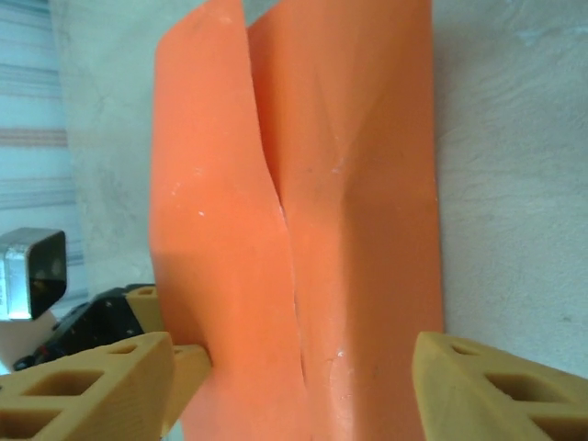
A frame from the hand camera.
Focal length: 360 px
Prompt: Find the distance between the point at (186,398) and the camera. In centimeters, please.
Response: 17.8 cm.

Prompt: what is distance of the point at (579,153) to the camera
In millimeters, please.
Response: 126 mm.

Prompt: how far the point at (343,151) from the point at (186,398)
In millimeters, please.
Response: 143 mm.

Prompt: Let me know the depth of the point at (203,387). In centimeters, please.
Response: 19.9 cm.

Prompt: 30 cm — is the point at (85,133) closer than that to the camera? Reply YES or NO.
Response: NO.

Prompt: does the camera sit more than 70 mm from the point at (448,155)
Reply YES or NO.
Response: YES.

